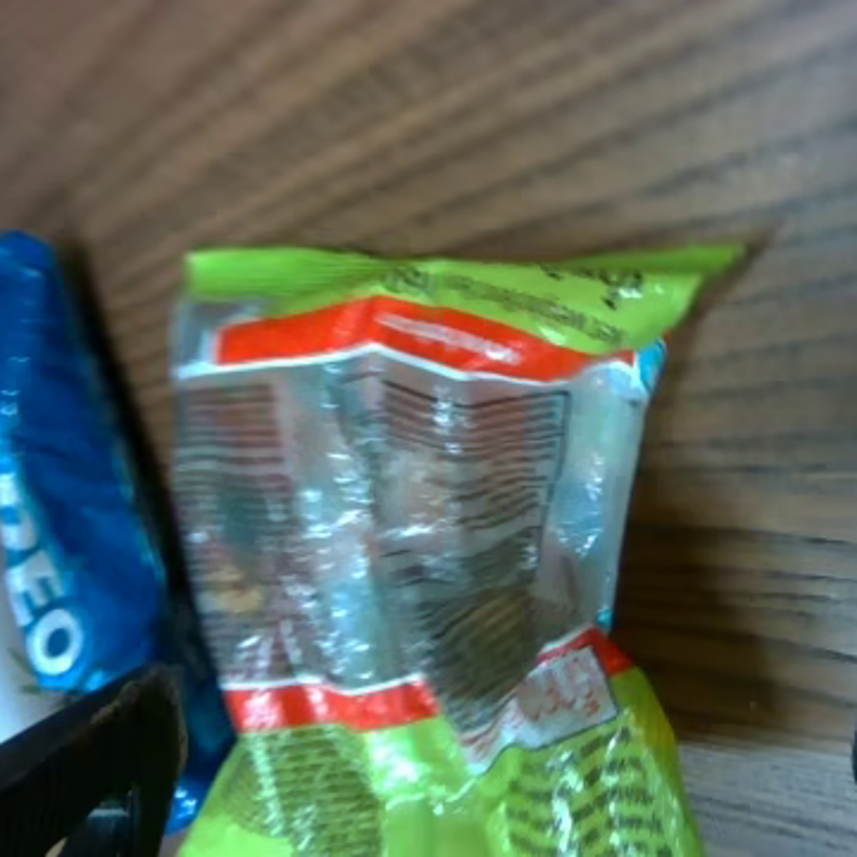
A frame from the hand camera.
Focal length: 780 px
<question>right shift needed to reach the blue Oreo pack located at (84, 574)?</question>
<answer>Nope.</answer>
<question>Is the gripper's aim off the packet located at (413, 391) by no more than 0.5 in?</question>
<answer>Nope.</answer>
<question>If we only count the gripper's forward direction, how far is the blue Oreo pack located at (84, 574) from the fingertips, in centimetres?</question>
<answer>10.3 cm.</answer>
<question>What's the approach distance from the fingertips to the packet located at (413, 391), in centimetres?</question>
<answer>About 4.2 cm.</answer>
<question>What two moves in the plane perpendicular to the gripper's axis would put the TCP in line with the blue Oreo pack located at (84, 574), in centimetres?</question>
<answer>Left: 12.0 cm, then down: 5.5 cm.</answer>
